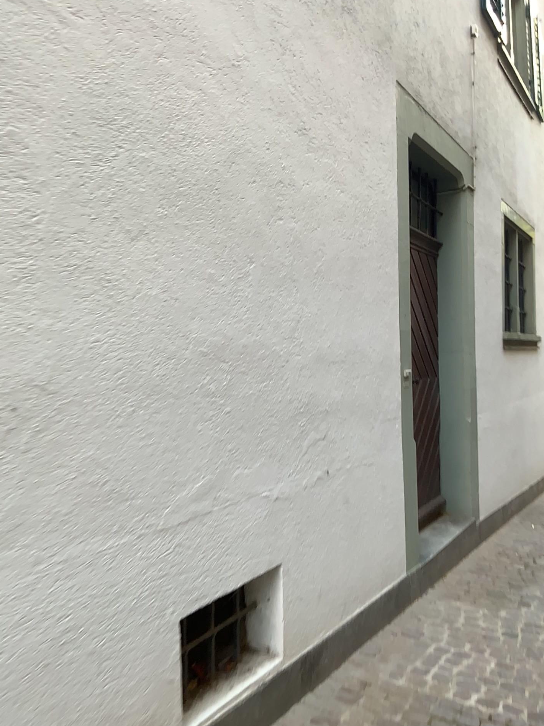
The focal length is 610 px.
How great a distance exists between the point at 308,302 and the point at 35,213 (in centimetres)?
143

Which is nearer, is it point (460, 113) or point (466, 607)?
point (466, 607)

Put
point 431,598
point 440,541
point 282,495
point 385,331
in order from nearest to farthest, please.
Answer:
point 282,495
point 385,331
point 431,598
point 440,541

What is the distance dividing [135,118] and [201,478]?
1181 mm

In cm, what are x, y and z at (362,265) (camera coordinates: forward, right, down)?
(325, 48, -52)

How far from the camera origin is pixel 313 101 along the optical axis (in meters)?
2.84

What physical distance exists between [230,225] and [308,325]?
67 cm

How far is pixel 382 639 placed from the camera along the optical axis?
10.5 feet

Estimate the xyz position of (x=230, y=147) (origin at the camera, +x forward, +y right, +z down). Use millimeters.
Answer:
(2283, -155, -803)

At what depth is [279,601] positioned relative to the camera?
253 centimetres

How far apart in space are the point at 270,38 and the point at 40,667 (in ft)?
7.87

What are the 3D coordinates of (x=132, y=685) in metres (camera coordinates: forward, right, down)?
(1.82, -0.41, 0.95)

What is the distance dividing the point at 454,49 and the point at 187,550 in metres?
4.44

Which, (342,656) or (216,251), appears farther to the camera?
(342,656)

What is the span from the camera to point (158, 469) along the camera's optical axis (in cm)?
194

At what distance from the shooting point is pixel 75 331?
1.68 metres

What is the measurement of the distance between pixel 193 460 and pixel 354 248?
1.59 m

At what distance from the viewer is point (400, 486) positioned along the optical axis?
364cm

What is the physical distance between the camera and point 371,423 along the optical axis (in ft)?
10.9

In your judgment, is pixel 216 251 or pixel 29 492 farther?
pixel 216 251

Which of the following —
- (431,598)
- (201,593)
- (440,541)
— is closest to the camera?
(201,593)

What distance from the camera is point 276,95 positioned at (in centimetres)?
256

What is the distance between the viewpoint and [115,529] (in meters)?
1.77
